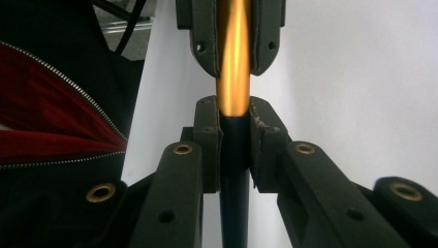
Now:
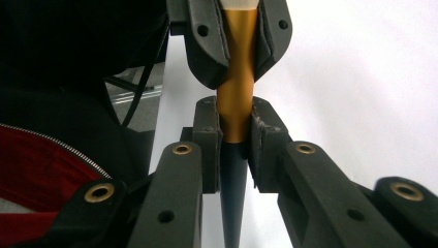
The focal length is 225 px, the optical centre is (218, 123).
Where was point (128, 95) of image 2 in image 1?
[121, 24]
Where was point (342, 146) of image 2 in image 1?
[350, 92]
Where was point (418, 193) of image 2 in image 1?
on the gripper
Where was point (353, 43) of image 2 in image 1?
out of view
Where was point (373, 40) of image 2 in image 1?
out of view
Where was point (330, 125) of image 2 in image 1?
[341, 68]
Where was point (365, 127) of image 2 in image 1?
[379, 74]
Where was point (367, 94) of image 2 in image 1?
[390, 37]
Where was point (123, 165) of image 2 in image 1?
[110, 92]
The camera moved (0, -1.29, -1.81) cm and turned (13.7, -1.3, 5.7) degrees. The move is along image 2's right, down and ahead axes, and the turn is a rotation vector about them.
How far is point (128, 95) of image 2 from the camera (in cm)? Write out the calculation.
Same point in image 1: (121, 24)
Lens distortion: small
Without the rotation = (121, 24) rotated by (-13.7, 1.3, -5.7) degrees = (127, 93)
Disparity in y = 93 - 95 = -2 px, too small to triangulate
Depth by eye ≈ 138.0 cm
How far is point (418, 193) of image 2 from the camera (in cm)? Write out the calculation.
Same point in image 1: it moves with the camera, so can't triangulate
Depth by eye ≈ 5.7 cm
